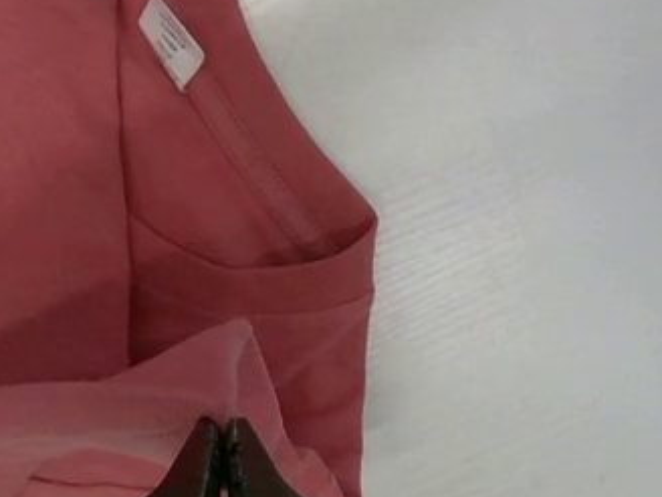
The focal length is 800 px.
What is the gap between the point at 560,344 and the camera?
31.7 cm

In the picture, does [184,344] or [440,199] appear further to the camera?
[440,199]

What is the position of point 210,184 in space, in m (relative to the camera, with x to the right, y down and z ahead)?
(-0.042, -0.022, 0.279)

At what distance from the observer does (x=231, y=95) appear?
0.272 meters

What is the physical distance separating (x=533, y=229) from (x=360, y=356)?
0.258 ft

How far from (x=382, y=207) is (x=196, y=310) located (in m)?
0.077

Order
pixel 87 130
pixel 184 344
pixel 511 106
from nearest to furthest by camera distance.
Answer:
pixel 184 344
pixel 87 130
pixel 511 106

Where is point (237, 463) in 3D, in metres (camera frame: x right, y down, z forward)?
(-0.014, 0.032, 0.115)

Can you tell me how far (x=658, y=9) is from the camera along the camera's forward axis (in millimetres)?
289

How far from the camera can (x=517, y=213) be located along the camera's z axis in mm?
301

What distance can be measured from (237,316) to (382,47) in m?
0.105

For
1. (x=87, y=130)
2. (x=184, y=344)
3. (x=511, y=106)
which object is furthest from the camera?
(x=511, y=106)

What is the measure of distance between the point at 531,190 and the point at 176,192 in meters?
0.128

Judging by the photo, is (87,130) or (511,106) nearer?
(87,130)

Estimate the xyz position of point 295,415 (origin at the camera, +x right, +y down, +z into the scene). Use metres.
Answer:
(-0.014, 0.064, 0.300)

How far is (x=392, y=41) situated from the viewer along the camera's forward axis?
0.280 meters

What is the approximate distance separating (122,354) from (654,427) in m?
0.215

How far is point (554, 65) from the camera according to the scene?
289mm

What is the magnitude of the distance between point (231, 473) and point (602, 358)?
0.239 meters

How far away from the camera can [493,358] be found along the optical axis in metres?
0.314

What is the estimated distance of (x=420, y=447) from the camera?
1.050 feet

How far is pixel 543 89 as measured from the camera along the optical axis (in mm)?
291

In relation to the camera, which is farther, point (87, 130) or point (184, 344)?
point (87, 130)
